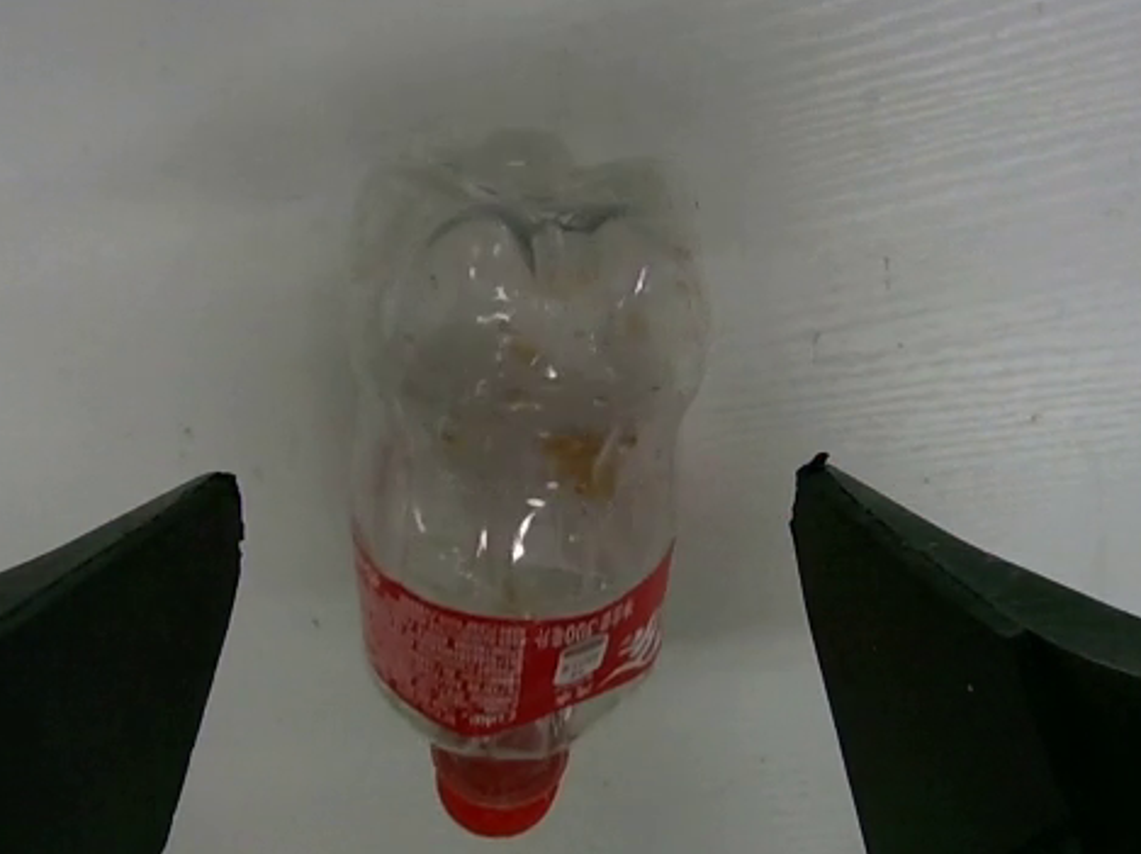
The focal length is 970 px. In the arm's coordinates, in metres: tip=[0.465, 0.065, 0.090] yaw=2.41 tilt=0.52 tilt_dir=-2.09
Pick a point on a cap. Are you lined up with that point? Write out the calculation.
Cap: pixel (492, 796)
Going straight down, the gripper lands at: (525, 459)
Error right in the picture ≈ -0.013 m
Error up in the picture ≈ -0.093 m
Picture right, in the arm's axes = (cos(yaw), sin(yaw)) = (cos(2.41), sin(2.41)) = (-0.744, 0.668)
Picture up, in the arm's axes = (-sin(yaw), cos(yaw)) = (-0.668, -0.744)
Move = error right × picture right + error up × picture up = -0.013 × (-0.744, 0.668) + (-0.093) × (-0.668, -0.744) = (0.072, 0.061) m
Goal = tip + move = (0.465, 0.065) + (0.072, 0.061) = (0.537, 0.126) m
Length of the move = √(0.072² + 0.061²) = 0.094 m
Lined up (within 0.02 m)? 0.094 ≥ 0.02, so no
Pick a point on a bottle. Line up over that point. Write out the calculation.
Bottle: pixel (526, 283)
Going straight down, the gripper lands at: (525, 459)
Error right in the picture ≈ 0.001 m
Error up in the picture ≈ 0.030 m
Picture right, in the arm's axes = (cos(yaw), sin(yaw)) = (cos(2.41), sin(2.41)) = (-0.744, 0.668)
Picture up, in the arm's axes = (-sin(yaw), cos(yaw)) = (-0.668, -0.744)
Move = error right × picture right + error up × picture up = 0.001 × (-0.744, 0.668) + 0.030 × (-0.668, -0.744) = (-0.021, -0.022) m
Goal = tip + move = (0.465, 0.065) + (-0.021, -0.022) = (0.444, 0.043) m
Length of the move = √((-0.021)² + (-0.022)²) = 0.030 m
Lined up to begin with (within 0.02 m)? 0.030 ≥ 0.02, so no
